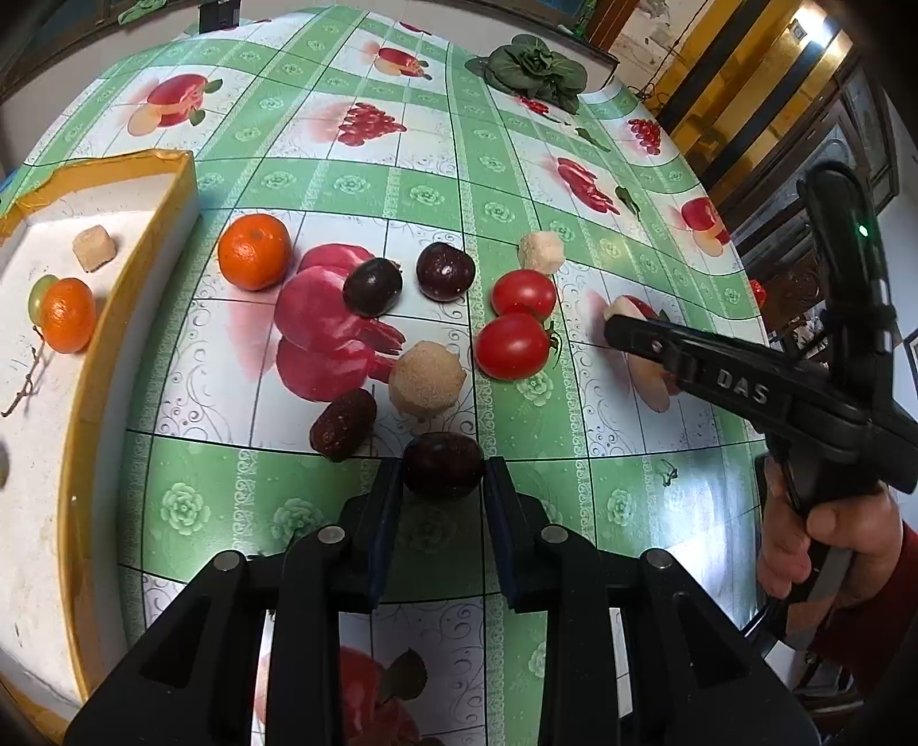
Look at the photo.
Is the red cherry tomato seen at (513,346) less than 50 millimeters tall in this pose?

Yes

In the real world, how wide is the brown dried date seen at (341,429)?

Approx. 18 millimeters

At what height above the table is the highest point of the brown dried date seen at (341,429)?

Approx. 19 millimeters

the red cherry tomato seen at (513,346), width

Approx. 34 millimeters

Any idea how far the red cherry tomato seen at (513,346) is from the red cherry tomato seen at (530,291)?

Approx. 35 millimeters

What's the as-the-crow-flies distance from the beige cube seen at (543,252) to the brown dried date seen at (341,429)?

Approx. 146 millimeters

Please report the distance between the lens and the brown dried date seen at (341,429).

Approx. 119 millimeters

